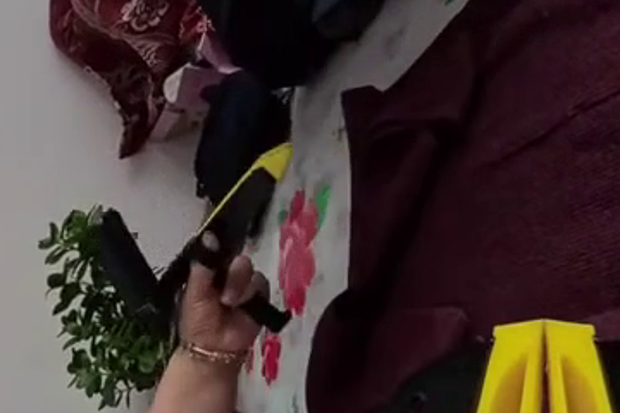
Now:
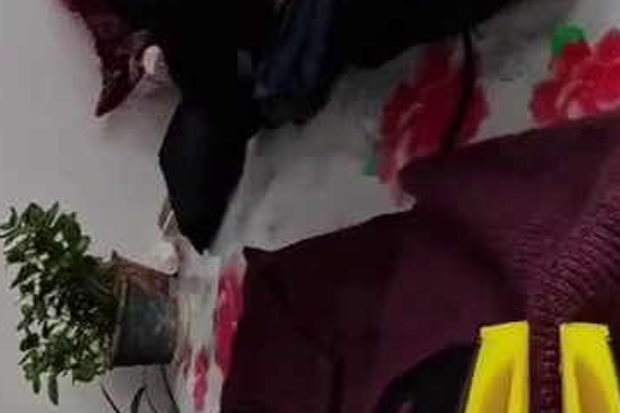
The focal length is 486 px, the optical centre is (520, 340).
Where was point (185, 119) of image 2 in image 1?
[219, 113]
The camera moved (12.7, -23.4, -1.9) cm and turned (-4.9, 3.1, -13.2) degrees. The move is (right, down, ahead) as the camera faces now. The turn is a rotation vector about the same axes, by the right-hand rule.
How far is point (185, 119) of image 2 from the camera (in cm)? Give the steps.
In image 1: (219, 113)
Lens distortion: too large to triangulate
Estimated depth ≈ 76.9 cm
